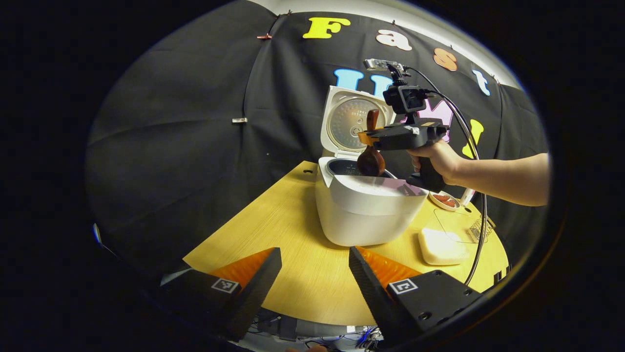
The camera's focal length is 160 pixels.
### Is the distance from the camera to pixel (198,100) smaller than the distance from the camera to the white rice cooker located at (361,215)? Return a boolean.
False

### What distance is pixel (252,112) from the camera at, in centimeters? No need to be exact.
I'd say 80 cm.

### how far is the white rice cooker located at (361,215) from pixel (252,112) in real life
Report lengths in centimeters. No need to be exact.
approx 86 cm

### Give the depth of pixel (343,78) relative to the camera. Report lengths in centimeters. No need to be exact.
Close to 69 cm.

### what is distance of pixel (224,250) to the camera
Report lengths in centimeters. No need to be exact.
Depth: 26 cm.

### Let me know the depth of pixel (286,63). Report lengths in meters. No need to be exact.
About 0.67 m.

